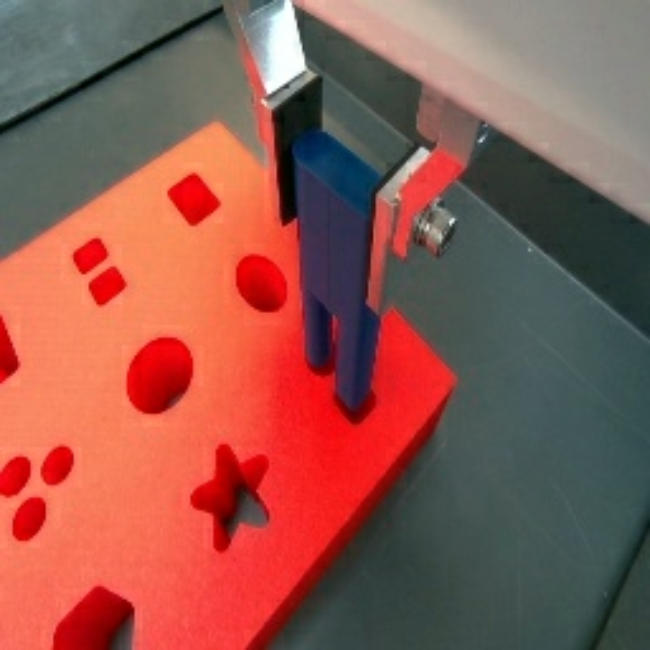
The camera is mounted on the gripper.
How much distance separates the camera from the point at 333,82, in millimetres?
It's roughly 417 millimetres from the lens.
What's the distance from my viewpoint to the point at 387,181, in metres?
It's roughly 0.113 metres from the lens.
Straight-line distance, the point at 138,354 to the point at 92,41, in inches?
13.3 inches or so.
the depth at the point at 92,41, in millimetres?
Roughly 416 millimetres.
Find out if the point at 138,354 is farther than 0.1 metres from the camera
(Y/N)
Y.
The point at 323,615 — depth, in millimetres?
Around 210 millimetres.
